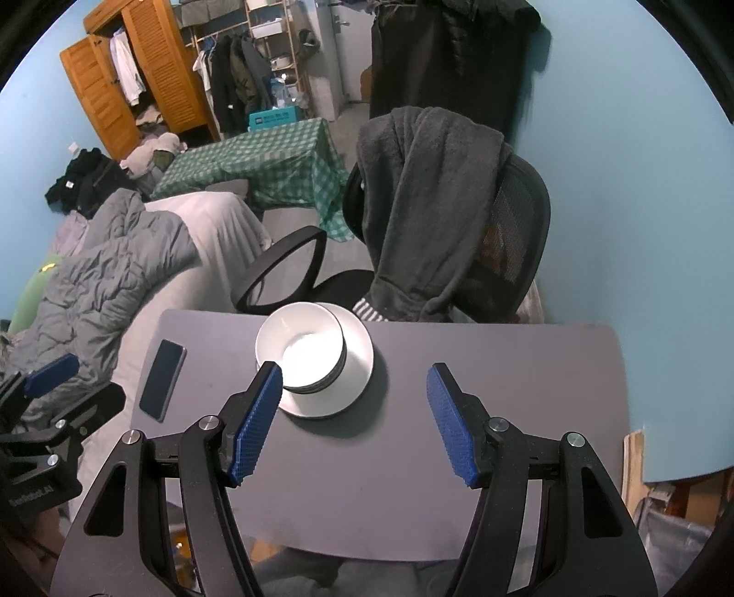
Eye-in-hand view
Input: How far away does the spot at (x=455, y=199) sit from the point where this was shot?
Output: About 17.5 inches.
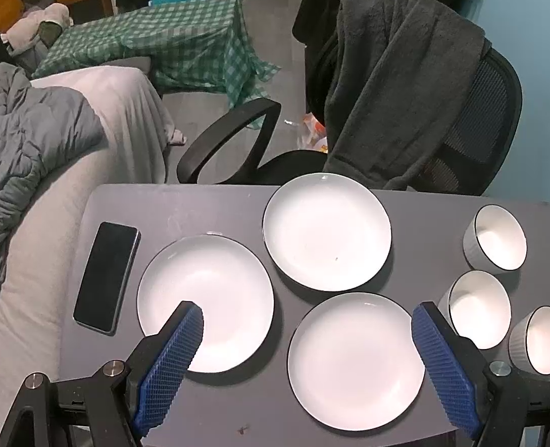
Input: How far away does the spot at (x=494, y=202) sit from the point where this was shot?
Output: About 18.5 inches.
